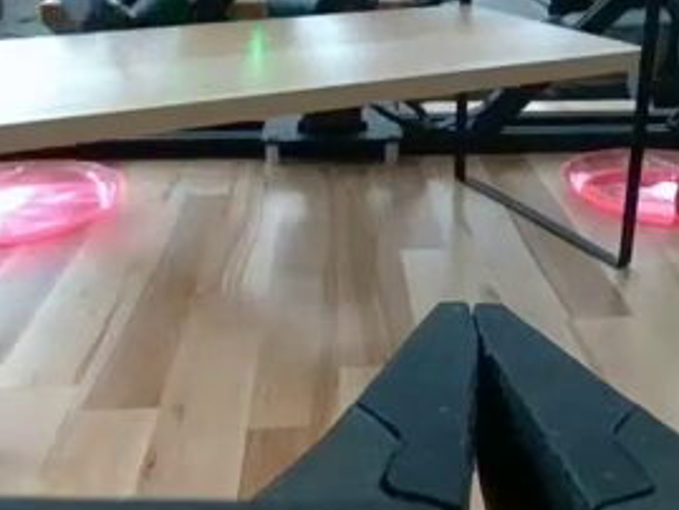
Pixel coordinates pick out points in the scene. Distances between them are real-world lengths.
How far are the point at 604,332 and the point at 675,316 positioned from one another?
5.0cm

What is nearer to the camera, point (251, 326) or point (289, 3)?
point (251, 326)

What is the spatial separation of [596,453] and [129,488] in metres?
0.330

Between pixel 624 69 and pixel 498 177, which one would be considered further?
pixel 498 177

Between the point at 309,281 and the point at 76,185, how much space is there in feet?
0.872

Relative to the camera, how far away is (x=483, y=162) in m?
0.721

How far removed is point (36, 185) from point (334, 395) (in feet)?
1.288

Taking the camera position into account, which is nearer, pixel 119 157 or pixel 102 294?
pixel 102 294

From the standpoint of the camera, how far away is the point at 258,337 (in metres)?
0.472

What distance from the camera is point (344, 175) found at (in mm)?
705

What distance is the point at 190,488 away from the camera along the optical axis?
36.3cm

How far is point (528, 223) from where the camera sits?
606 millimetres

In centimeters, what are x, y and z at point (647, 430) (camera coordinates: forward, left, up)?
(6.9, -2.6, -1.5)

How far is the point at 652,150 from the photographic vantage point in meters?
0.749

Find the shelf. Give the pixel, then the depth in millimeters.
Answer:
(223, 77), 395 millimeters

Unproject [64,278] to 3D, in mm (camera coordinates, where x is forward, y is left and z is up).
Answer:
(545, 177, -15)

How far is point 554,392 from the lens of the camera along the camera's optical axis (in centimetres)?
7.7

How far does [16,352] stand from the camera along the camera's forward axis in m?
0.467
